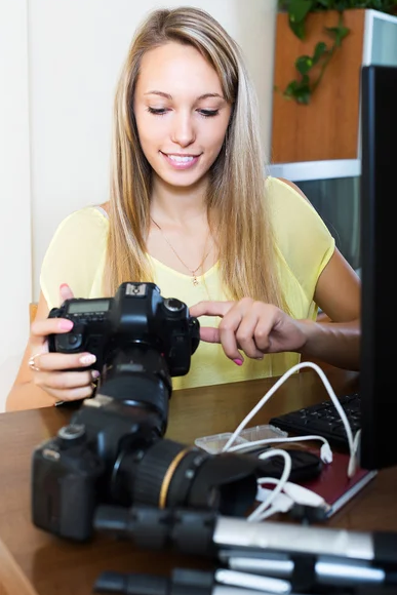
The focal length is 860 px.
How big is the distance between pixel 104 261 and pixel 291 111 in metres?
1.76

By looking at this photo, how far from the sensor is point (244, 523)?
58 cm

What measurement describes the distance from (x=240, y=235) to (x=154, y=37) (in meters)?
0.34

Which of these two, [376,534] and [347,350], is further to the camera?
[347,350]

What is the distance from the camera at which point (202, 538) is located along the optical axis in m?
0.57

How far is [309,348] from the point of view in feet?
3.86

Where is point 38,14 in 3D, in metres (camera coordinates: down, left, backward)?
(-0.76, 0.43, -2.31)

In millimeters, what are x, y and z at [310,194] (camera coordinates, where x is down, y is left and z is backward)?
(-280, -304, -2334)

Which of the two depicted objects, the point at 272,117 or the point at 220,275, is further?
the point at 272,117

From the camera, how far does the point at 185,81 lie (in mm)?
1280

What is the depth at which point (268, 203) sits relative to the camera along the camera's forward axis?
1.47 metres

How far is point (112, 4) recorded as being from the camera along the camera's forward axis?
97.5 inches

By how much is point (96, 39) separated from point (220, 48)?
1.24 meters

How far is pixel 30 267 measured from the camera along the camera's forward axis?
2312 mm

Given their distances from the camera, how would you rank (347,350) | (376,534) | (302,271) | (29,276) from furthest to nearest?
(29,276)
(302,271)
(347,350)
(376,534)

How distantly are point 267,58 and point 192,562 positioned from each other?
2.56 m

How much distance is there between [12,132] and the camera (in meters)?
2.21

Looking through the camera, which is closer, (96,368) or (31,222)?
(96,368)

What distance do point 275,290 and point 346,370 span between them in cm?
24

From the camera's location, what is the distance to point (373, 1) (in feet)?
9.37

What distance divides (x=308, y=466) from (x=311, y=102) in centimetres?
231

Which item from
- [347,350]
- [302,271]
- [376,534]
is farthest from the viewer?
[302,271]

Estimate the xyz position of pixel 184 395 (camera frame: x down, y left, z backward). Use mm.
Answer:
(119, 17, -1046)
